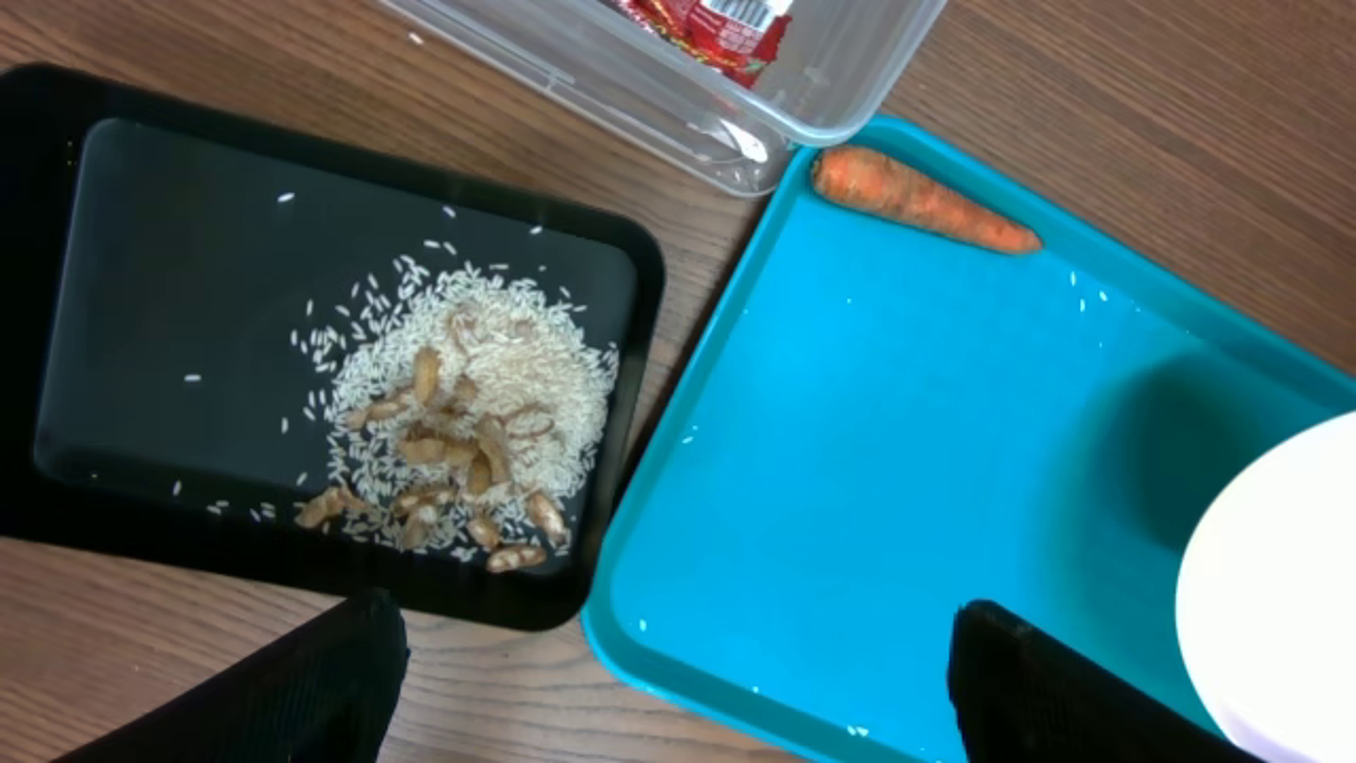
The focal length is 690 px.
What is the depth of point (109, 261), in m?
0.302
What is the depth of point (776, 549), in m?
0.353
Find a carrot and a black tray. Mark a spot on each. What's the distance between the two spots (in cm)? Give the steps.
Carrot: pixel (863, 181), depth ≈ 30.8 cm
Black tray: pixel (134, 240), depth ≈ 30.2 cm
Gap in the image plane ≈ 32.5 cm
Depth gap = 30.8 - 30.2 = 0.6 cm
Straight-line distance = √(gap in the image plane² + depth gap²) = √(32.5² + 0.6²) = 32.5 cm
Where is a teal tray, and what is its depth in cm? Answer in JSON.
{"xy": [967, 420], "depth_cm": 35.6}
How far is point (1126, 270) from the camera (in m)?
0.347
